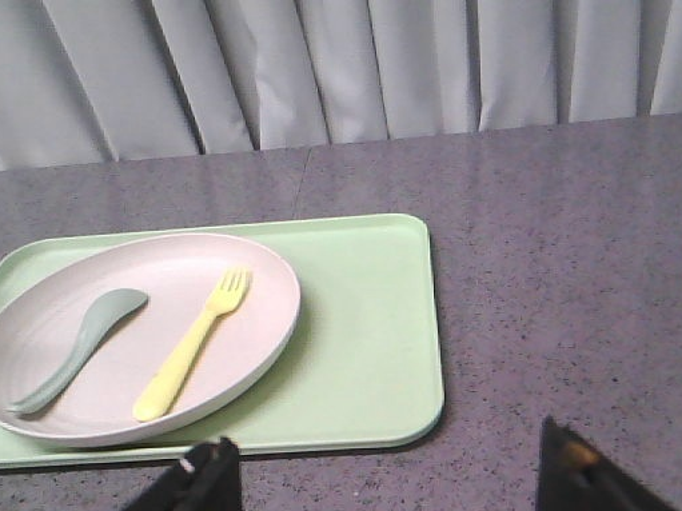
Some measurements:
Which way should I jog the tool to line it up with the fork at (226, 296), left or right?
left
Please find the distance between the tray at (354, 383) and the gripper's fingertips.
about 31.4 centimeters
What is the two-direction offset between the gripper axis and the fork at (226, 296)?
12.1 centimeters to the left, 10.5 centimeters down
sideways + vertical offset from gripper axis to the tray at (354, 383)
1.7 centimeters to the left, 12.8 centimeters down
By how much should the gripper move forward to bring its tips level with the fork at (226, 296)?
about 39.0 centimeters
